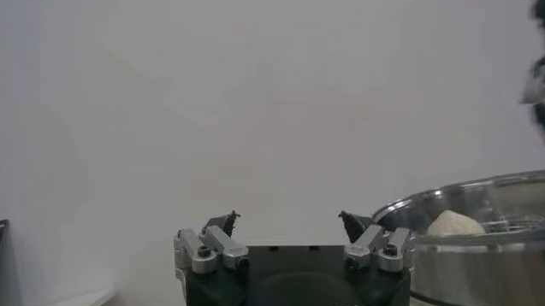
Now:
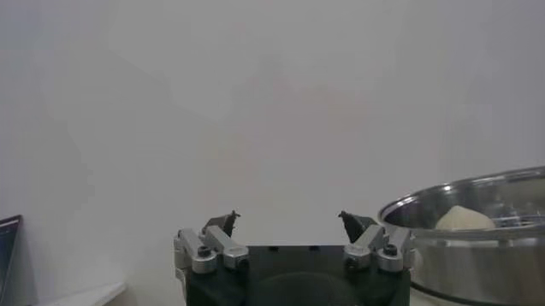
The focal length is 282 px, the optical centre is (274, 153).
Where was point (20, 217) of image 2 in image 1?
[6, 222]
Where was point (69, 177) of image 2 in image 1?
[59, 180]
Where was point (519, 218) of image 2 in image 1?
[507, 223]
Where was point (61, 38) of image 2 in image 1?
[51, 39]
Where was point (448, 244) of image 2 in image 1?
[439, 249]
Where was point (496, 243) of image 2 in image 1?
[485, 248]
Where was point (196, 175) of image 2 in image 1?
[188, 179]
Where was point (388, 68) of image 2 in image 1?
[380, 74]
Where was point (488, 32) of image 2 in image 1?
[478, 40]
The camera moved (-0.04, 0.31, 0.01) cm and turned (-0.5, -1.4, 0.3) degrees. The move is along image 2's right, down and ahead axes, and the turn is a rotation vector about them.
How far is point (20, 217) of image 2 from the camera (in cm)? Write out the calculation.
Same point in image 1: (6, 222)
Lens distortion: small
With the camera's turn undone = (6, 222) rotated by (0.5, 1.4, -0.3) degrees = (20, 219)
Shift in y = 219 - 217 = 2 px, too small to triangulate
Depth by eye ≈ 71.9 cm
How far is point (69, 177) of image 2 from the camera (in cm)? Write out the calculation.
Same point in image 1: (59, 180)
Lens distortion: small
With the camera's turn undone = (59, 180) rotated by (0.5, 1.4, -0.3) degrees = (70, 178)
Shift in x = 70 - 69 = 1 px, too small to triangulate
Depth by eye ≈ 71.6 cm
